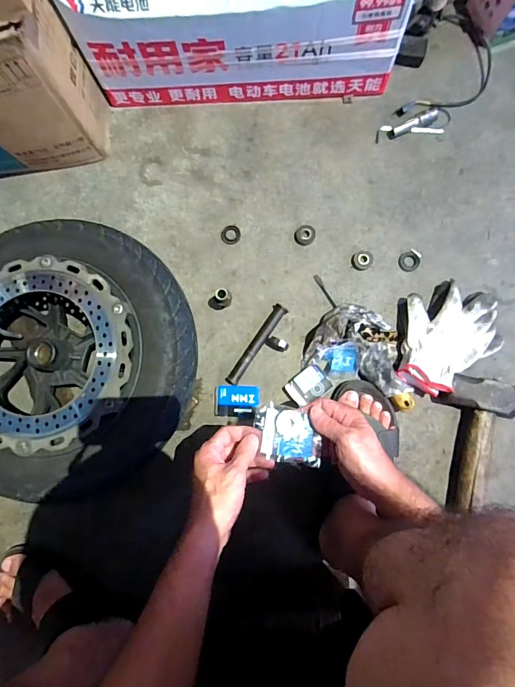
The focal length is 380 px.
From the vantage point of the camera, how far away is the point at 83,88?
1.914 feet

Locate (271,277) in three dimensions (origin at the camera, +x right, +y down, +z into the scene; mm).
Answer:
(23, -109, 625)

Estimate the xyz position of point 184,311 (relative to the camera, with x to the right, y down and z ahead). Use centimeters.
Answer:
(-10.3, -4.5, 53.6)

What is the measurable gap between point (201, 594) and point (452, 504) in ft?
1.30

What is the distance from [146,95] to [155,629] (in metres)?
0.75

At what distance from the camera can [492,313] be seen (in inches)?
23.04

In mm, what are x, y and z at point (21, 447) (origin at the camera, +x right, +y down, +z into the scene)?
(-308, 135, 495)

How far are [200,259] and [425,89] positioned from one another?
49.7 centimetres

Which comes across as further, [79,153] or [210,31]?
[79,153]

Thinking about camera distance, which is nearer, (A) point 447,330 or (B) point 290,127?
(A) point 447,330

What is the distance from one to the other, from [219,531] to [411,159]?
2.072 ft

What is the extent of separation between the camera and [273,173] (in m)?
0.65

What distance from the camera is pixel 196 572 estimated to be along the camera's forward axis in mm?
362

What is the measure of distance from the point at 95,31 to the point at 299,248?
0.42 metres

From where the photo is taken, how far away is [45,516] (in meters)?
0.59

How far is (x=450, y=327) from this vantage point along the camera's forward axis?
568 mm

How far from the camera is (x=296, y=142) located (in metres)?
0.65

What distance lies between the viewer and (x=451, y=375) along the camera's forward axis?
54.7 centimetres

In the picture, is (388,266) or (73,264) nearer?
(73,264)

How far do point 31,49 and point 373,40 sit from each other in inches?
18.11

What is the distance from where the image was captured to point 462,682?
13.2cm
